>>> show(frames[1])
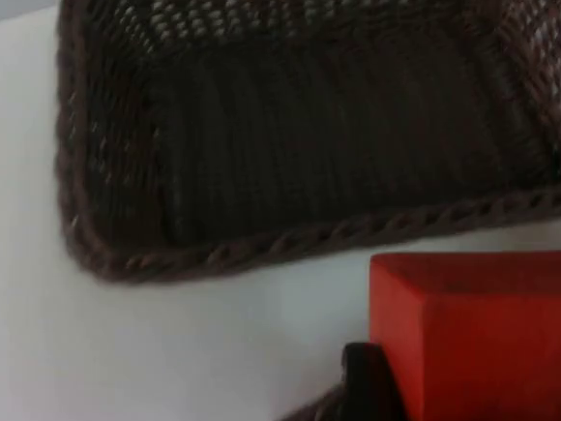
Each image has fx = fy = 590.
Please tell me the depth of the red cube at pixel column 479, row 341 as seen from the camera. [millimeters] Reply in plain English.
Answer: The red cube at pixel column 479, row 341 sits about 86 mm away.
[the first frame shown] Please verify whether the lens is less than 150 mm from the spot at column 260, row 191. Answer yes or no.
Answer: No.
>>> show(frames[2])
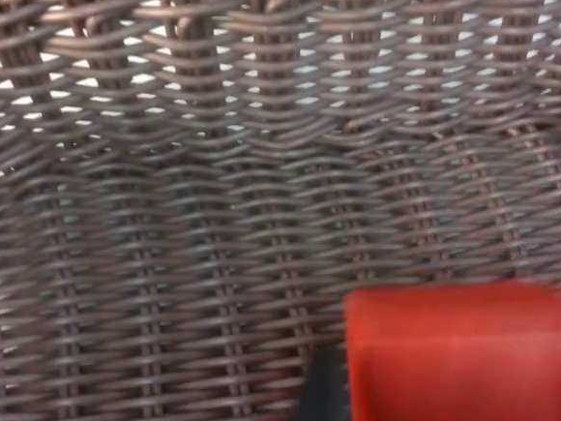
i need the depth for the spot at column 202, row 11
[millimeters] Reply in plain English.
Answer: Roughly 155 mm.
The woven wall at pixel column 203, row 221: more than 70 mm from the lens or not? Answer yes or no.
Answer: Yes.
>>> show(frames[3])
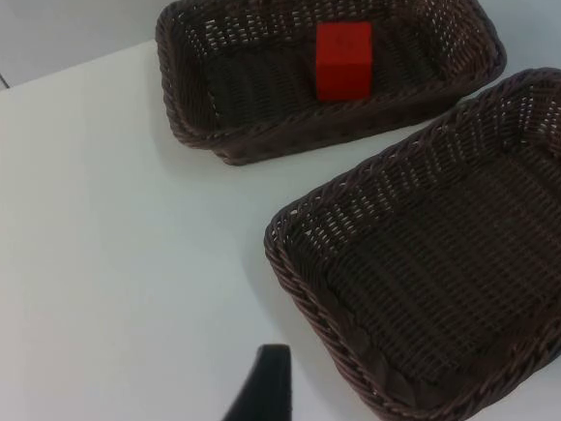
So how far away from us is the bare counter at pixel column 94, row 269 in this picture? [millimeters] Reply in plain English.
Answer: The camera is 518 mm from the bare counter at pixel column 94, row 269.
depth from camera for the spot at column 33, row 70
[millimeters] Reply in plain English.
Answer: Around 647 mm.
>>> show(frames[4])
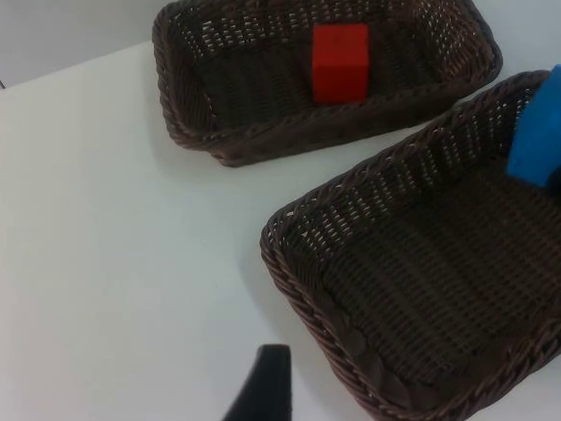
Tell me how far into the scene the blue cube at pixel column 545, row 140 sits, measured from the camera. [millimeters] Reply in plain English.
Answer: I'd say 348 mm.
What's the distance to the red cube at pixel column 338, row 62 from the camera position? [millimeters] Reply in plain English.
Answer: Approximately 527 mm.
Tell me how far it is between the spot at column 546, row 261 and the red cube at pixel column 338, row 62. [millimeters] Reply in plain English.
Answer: Just about 237 mm.
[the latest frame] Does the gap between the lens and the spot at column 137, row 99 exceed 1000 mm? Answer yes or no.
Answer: No.
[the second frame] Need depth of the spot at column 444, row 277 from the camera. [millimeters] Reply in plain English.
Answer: Its depth is about 183 mm.
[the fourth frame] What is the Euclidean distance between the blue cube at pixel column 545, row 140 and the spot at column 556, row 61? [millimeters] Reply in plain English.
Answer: About 291 mm, straight-line.
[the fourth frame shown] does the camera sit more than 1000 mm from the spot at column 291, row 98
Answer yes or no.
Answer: No.
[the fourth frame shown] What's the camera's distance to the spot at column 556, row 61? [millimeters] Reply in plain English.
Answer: 593 mm.
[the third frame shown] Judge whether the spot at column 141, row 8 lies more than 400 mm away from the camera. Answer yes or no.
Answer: Yes.
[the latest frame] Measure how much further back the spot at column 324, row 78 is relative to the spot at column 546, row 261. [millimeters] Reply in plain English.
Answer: 75 mm.
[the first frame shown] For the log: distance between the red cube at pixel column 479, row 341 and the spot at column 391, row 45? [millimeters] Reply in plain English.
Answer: Roughly 317 mm in a straight line.
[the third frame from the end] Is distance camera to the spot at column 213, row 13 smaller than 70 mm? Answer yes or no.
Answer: No.
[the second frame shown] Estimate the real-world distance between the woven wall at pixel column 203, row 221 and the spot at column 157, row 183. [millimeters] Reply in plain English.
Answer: 19 mm or so.
